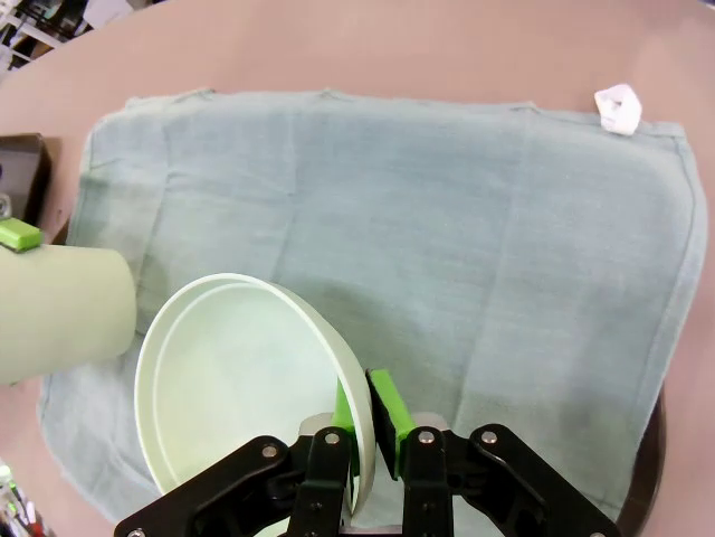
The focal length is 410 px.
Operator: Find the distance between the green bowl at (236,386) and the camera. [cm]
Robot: 17.4 centimeters
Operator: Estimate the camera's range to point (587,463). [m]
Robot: 0.146 meters
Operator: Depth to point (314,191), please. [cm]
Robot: 20.2 centimeters
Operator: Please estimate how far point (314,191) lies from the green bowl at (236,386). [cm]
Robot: 10.3 centimeters
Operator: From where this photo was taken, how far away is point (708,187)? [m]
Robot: 0.142 meters
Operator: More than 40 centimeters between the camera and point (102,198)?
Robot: no
